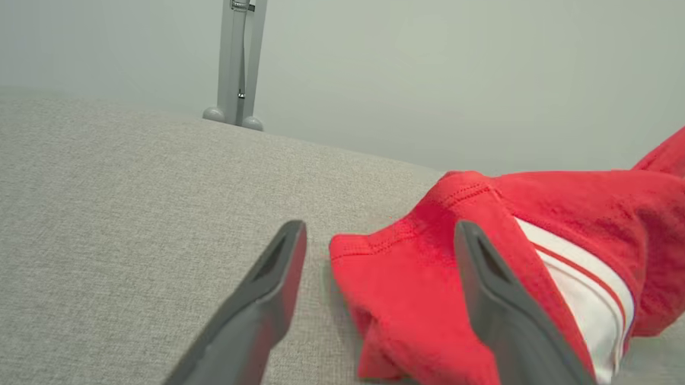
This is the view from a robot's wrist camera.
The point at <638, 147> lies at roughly 70 cm from the camera.
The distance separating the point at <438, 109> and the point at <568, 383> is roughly 66 cm.
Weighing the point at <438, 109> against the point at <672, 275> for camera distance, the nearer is the point at <672, 275>.
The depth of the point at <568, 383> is 6 cm.
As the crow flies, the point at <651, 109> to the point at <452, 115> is 38 cm.
